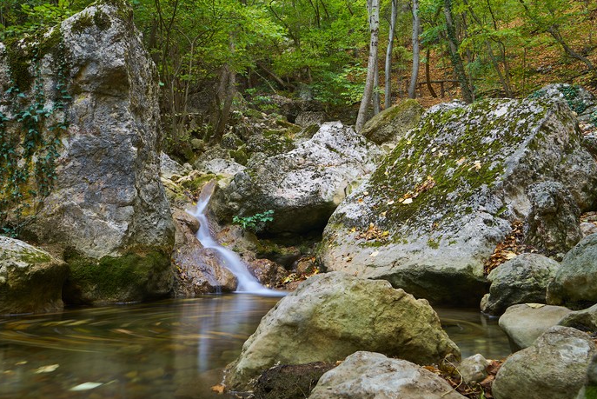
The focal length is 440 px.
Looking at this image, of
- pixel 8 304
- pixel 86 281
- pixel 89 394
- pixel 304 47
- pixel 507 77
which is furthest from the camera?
pixel 304 47

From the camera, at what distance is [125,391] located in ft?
9.17

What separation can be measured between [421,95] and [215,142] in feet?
41.4

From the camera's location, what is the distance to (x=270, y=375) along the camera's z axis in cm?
256

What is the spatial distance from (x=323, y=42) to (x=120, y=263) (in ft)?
52.6

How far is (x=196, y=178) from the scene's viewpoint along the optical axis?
480 inches

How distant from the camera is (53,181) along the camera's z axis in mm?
6601

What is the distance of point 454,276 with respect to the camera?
18.1 feet

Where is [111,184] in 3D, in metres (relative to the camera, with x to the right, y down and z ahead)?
(-2.90, -0.23, 6.76)

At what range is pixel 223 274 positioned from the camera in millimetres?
8428

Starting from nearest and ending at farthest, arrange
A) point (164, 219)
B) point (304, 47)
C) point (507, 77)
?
point (164, 219)
point (507, 77)
point (304, 47)

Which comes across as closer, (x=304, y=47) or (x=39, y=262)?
(x=39, y=262)

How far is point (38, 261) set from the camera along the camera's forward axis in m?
5.49

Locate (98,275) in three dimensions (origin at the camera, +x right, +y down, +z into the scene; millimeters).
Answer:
(-2955, 1131, 6396)

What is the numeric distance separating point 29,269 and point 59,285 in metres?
0.68

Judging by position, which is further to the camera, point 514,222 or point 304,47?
point 304,47

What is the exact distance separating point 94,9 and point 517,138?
665 centimetres

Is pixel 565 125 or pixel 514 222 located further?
pixel 565 125

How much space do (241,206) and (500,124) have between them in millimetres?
5342

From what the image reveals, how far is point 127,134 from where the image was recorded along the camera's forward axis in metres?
6.89

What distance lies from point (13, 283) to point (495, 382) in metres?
5.41

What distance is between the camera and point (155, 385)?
2.93 metres

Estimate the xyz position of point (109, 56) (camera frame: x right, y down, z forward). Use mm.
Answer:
(-2906, -2182, 6729)
